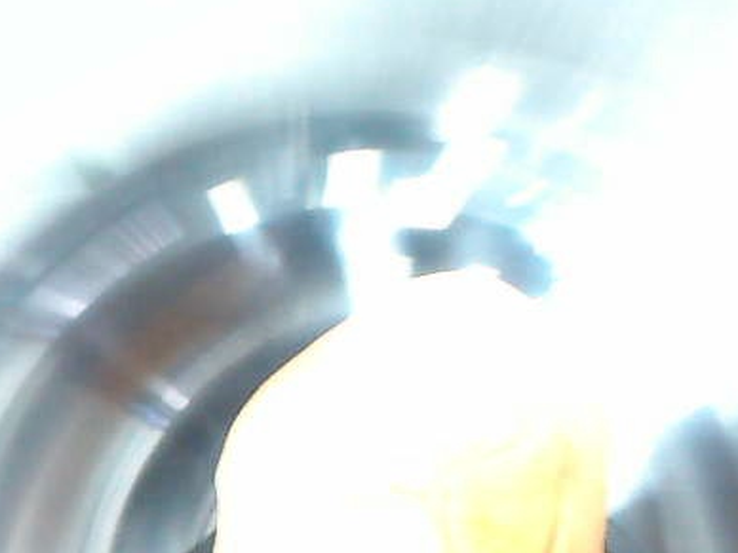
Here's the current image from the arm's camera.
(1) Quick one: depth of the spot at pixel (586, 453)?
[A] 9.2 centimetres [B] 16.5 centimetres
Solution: [A] 9.2 centimetres
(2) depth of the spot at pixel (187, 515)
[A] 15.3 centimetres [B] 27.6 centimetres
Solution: [B] 27.6 centimetres
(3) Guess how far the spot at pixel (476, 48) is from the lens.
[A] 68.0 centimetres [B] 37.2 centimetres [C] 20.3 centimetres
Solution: [B] 37.2 centimetres
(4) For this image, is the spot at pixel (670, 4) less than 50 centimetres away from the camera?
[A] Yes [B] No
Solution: [A] Yes
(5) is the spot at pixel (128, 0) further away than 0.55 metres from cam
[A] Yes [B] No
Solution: [B] No
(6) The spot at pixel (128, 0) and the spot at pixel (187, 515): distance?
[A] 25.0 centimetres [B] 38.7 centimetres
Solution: [A] 25.0 centimetres
